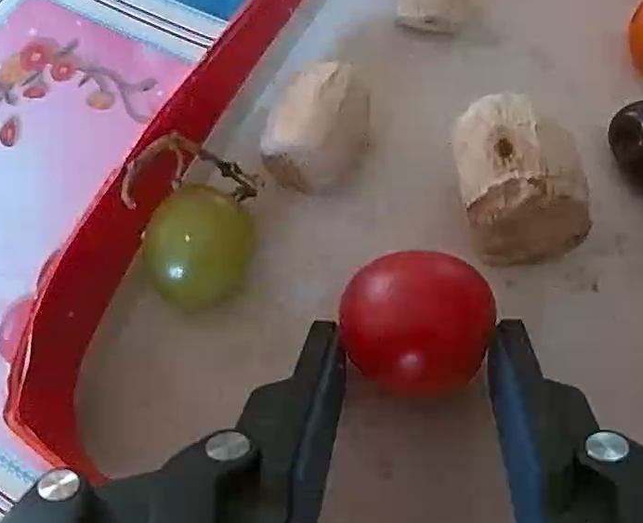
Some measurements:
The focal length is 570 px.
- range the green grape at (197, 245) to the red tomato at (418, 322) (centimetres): 4.9
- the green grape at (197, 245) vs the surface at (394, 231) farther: surface at (394, 231)
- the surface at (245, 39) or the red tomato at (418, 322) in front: red tomato at (418, 322)
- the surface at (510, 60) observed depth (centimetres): 17.2
